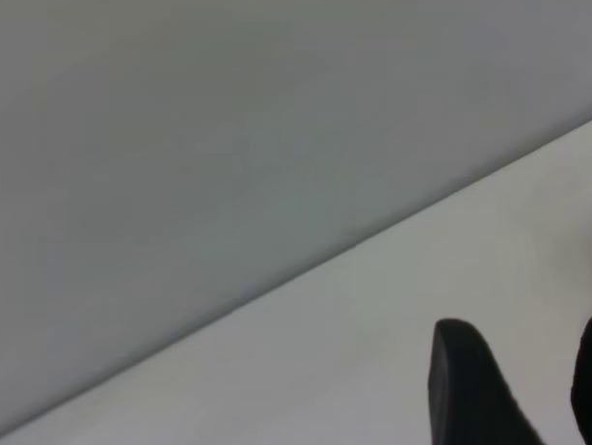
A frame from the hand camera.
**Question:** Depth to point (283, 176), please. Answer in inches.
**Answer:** The depth is 19.5 inches.

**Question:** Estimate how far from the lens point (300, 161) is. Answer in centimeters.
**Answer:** Looks like 49.1 centimeters.

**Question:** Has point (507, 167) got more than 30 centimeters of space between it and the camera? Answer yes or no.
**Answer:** Yes.

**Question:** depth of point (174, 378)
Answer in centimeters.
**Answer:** Estimated at 52.9 centimeters.

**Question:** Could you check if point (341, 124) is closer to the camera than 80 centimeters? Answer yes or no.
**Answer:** Yes.

